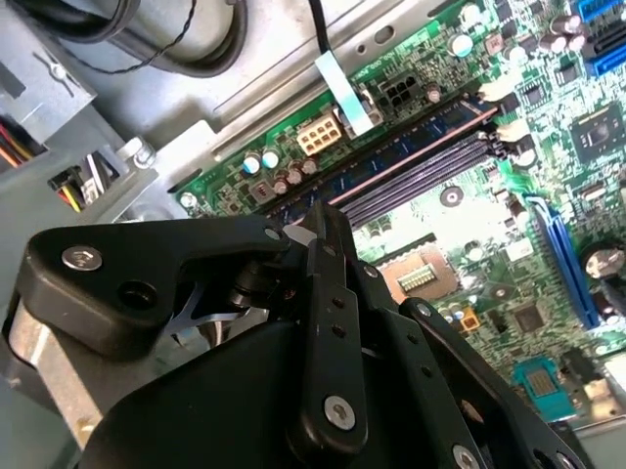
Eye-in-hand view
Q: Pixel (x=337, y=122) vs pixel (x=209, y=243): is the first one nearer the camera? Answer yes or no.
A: No
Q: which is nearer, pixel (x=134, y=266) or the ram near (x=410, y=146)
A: Pixel (x=134, y=266)
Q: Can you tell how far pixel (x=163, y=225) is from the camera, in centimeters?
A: 9.0 cm
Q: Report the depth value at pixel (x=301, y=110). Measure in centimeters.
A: 18.0 cm
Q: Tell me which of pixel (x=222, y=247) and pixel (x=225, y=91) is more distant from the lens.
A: Pixel (x=225, y=91)
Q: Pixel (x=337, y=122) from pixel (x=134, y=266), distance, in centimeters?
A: 12.5 cm
